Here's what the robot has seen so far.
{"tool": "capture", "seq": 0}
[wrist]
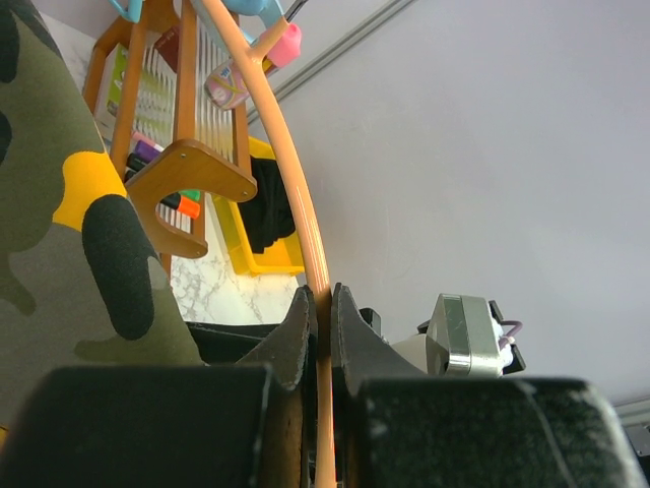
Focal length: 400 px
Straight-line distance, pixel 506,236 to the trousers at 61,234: 85 centimetres.
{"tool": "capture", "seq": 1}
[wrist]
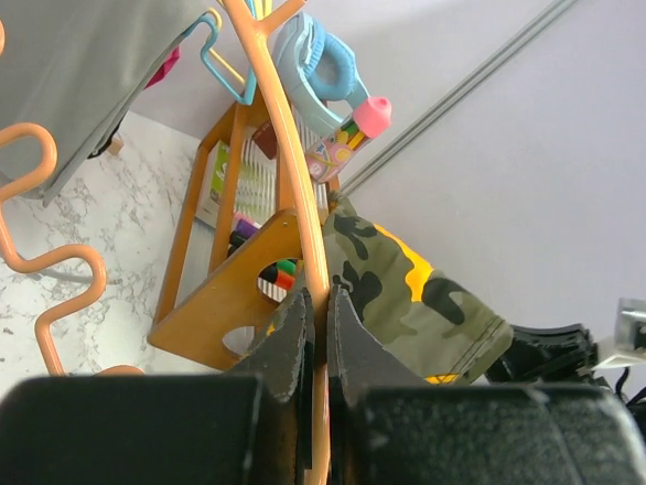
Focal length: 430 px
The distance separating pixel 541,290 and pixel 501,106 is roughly 45 centimetres.
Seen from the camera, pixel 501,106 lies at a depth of 102 centimetres.
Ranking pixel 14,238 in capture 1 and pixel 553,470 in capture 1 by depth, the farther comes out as pixel 14,238 in capture 1.
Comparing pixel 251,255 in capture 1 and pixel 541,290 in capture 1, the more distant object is pixel 541,290 in capture 1.
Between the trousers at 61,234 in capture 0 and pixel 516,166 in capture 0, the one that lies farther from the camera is pixel 516,166 in capture 0.
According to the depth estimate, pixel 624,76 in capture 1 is 85 centimetres from the camera.
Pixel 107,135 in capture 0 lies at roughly 67 centimetres from the camera.
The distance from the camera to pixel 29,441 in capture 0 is 3 centimetres.
